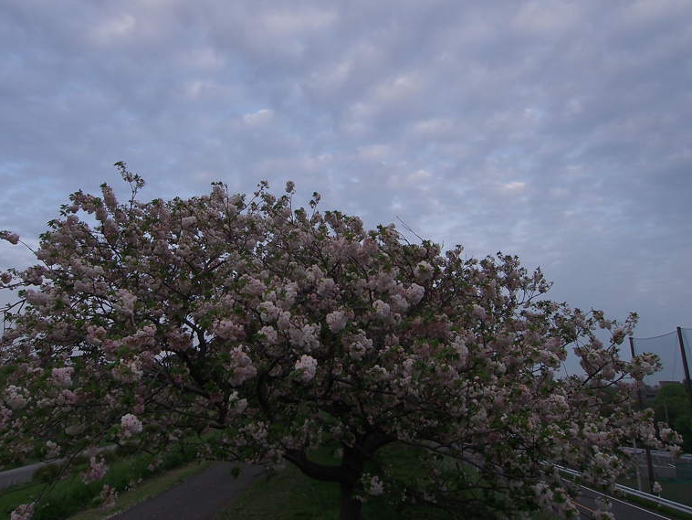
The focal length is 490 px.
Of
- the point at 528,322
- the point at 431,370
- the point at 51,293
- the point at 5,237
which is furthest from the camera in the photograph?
the point at 528,322

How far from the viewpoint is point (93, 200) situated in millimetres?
6844

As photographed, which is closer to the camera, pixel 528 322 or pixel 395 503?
pixel 395 503

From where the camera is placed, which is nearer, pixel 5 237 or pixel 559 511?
pixel 559 511

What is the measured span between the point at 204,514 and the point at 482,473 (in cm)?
1136

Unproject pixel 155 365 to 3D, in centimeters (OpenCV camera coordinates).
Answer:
(-205, 114, 537)

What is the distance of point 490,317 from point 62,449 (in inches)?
210

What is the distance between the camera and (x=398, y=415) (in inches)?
222

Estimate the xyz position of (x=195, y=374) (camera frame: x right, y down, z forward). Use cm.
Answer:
(-183, 140, 606)

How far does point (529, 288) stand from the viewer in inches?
376

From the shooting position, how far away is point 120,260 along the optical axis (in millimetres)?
6627

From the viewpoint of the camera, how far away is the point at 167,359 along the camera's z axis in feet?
18.4

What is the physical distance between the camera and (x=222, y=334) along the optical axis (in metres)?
4.95

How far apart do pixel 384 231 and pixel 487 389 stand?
89.1 inches

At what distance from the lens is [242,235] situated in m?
7.40

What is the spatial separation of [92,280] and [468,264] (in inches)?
228

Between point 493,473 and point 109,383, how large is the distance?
424cm

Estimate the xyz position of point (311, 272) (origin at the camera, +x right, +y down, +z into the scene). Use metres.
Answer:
(-0.38, 0.15, 5.55)

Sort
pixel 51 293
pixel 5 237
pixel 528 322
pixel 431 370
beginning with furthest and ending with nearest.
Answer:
pixel 528 322, pixel 5 237, pixel 51 293, pixel 431 370

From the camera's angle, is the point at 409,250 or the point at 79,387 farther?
the point at 409,250

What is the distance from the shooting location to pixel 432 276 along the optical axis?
6.30 meters

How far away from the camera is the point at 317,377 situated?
5.92 meters

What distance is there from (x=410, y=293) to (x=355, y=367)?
3.55 ft
